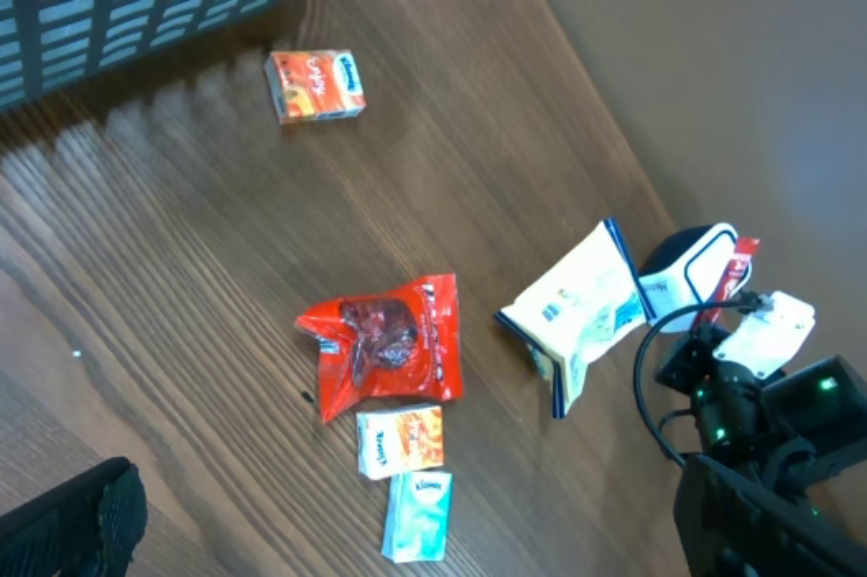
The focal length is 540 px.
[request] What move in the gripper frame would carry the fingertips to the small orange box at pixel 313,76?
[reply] left by 8.0 cm, up by 4.3 cm, forward by 40.0 cm
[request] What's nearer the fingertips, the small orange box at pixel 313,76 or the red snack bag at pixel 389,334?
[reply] the red snack bag
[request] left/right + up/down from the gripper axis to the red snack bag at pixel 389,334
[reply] left by 1.7 cm, down by 14.2 cm
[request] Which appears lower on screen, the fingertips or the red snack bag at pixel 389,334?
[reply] the fingertips
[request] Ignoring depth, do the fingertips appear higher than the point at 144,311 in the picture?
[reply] no
